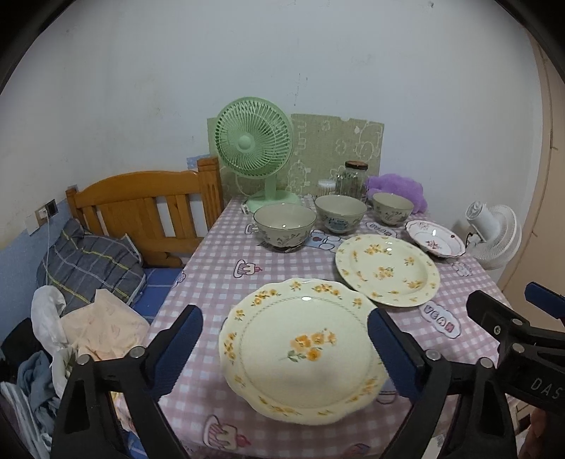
I'm wondering how far the small white plate at pixel (435, 237) is from the green fan at pixel (254, 145). [millimeters]
525
I'm wondering how far the jar at pixel (351, 178) is from the scalloped plate at pixel (304, 353). [millimeters]
516
I'm wondering how far the round yellow plate at pixel (387, 270) is from the surface at (337, 147). [millimeters]
457
